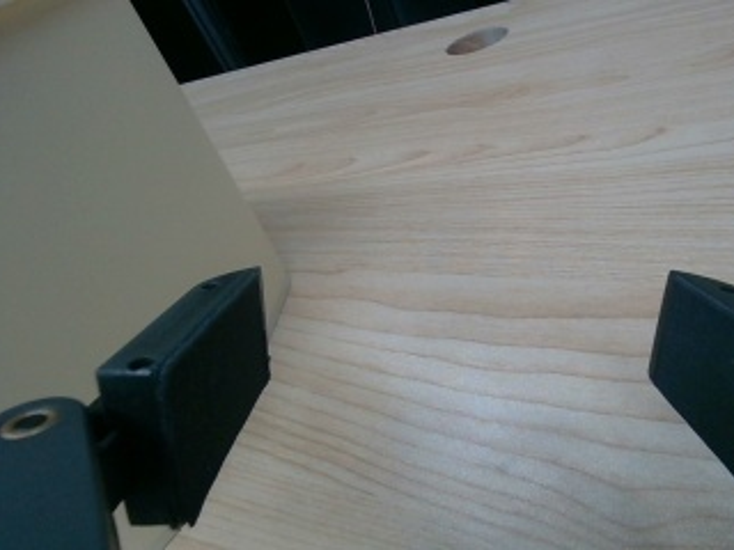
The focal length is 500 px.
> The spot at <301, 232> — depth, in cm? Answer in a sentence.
The depth is 26.2 cm.
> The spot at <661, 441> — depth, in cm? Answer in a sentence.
The depth is 11.5 cm.
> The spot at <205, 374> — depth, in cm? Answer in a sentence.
The depth is 7.6 cm.
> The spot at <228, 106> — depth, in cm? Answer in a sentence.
The depth is 51.9 cm.
